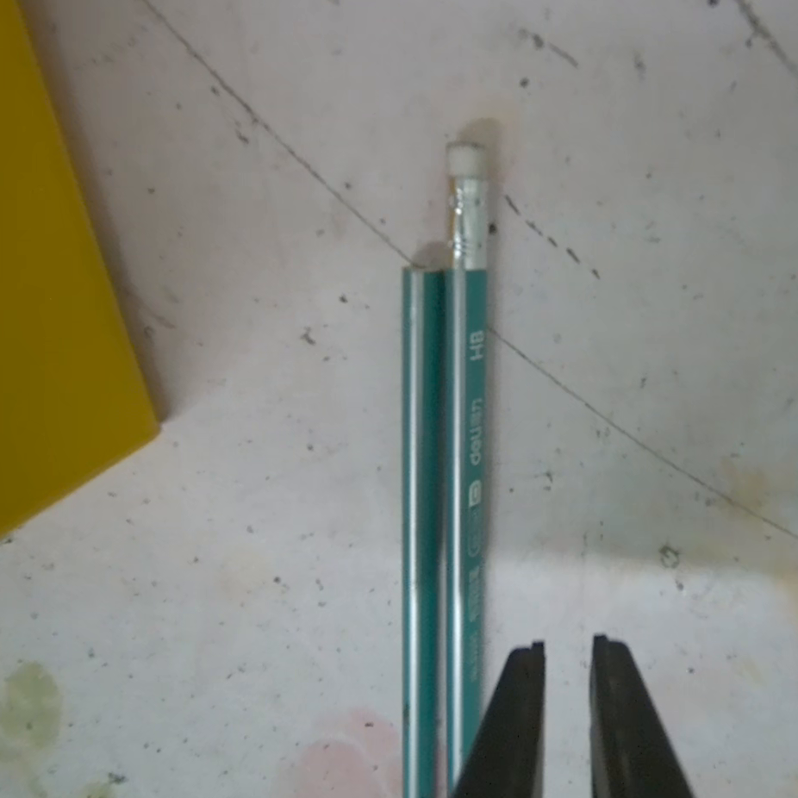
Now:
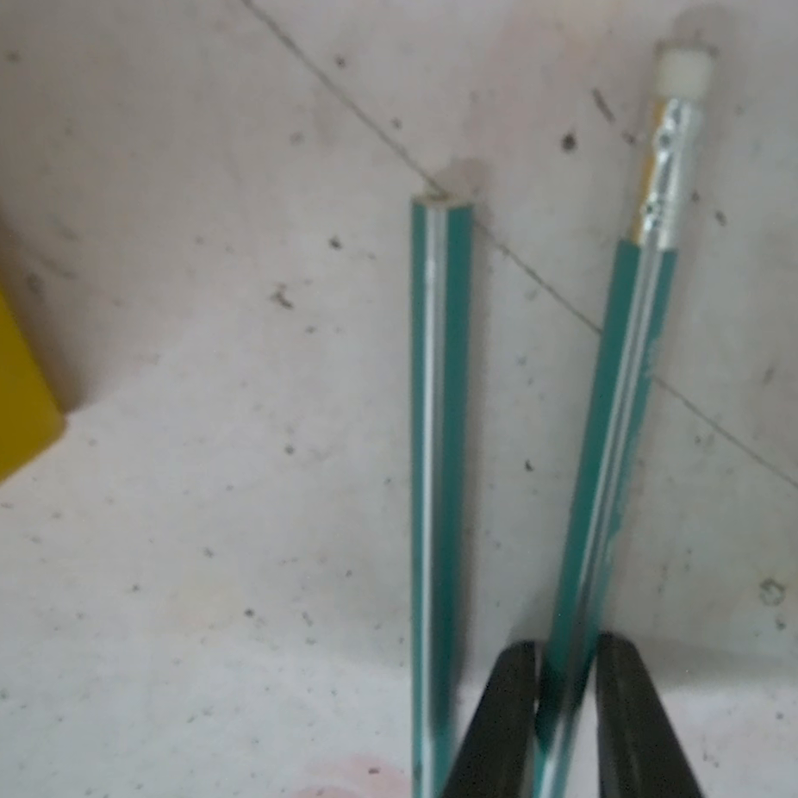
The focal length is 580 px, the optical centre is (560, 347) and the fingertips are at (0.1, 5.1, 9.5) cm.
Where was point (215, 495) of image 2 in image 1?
[257, 484]
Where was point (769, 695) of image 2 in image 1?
[680, 650]
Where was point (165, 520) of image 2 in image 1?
[220, 503]
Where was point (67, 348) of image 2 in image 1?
[165, 376]
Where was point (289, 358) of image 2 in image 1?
[312, 379]
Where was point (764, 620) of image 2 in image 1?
[666, 581]
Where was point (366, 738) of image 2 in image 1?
[363, 693]
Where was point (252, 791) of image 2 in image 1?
[272, 744]
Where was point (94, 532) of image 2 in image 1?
[170, 514]
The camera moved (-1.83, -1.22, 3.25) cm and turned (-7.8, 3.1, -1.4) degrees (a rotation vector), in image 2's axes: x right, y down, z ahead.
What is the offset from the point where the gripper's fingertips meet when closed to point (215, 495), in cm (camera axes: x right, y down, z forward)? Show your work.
Same point in image 1: (257, 484)
Lens distortion: small
Corrected for the turn = (257, 484) rotated by (7.8, -3.1, 1.4) degrees = (221, 398)
Shift in y = 398 − 495 = -97 px
Pixels from centre = 398 − 347 = 51 px
Depth = (focal length × move down − pixels from centre × move ahead) ÷ shift = (580 × (-1.22) − 51 × 3.25) ÷ (-97) = (-707.6 − 165.75) ÷ (-97) = -873.35 ÷ (-97) = 9.0 cm
Right of the camera = (x − centre x) × depth ÷ focal length = (215 − 560) × 9.0 ÷ 580 = -5.4 cm
Down from the camera = (y − centre y) × depth ÷ focal length = (495 − 347) × 9.0 ÷ 580 = 2.3 cm
From the fingertips = (right, down, depth) − fingertips = (-5.4, 2.3, 9.0) − (0.1, 5.1, 9.5) = (-5.5, -2.8, -0.5) cm
Between the fingers? no
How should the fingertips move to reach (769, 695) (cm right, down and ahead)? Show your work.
Same point in image 1: (680, 650)
Lens distortion: small
Corrected for the turn = (680, 650) rotated by (7.8, -3.1, 1.4) degrees = (636, 556)
Shift in y = 556 − 695 = -139 px
Pixels from centre = 556 − 347 = 209 px
Depth = (focal length × move down − pixels from centre × move ahead) ÷ shift = (580 × (-1.22) − 209 × 3.25) ÷ (-139) = (-707.6 − 679.25) ÷ (-139) = -1386.85 ÷ (-139) = 10.0 cm
Right of the camera ≈ 3.6 cm
Down from the camera ≈ 5.6 cm
From the fingertips = (right, down, depth) − fingertips = (3.6, 5.6, 10.0) − (0.1, 5.1, 9.5) = (3.5, 0.5, 0.5) cm
Between the fingers? maybe
